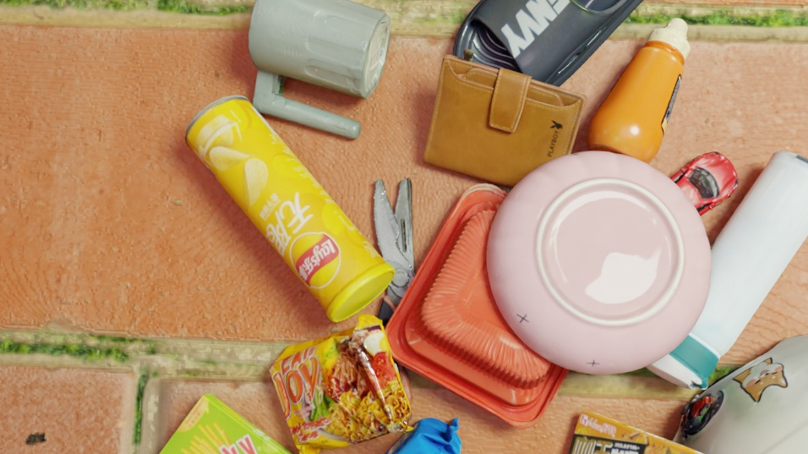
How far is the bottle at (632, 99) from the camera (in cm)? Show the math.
Edges: (675, 17), (629, 156)
Actual span across the view ≈ 13.3 cm
Span in pixels = sqrt((675 - 629)^2 + (156 - 17)^2) = 146 px
Focal length ≈ 780 px
Depth = focal length * actual span / span in pixels = 780 * 13.3 / 146 = 71.1 cm
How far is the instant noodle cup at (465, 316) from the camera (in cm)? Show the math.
Edges: (506, 191), (408, 369)
Actual span across the view ≈ 17.8 cm
Span in pixels = sqrt((506 - 408)^2 + (369 - 191)^2) = 203 px
Depth = focal length * actual span / span in pixels = 780 * 17.8 / 203 = 68.4 cm
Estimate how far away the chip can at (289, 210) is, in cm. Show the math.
Edges: (207, 105), (369, 304)
Actual span across the view ≈ 22.7 cm
Span in pixels = sqrt((369 - 207)^2 + (304 - 105)^2) = 257 px
Depth = focal length * actual span / span in pixels = 780 * 22.7 / 257 = 68.9 cm
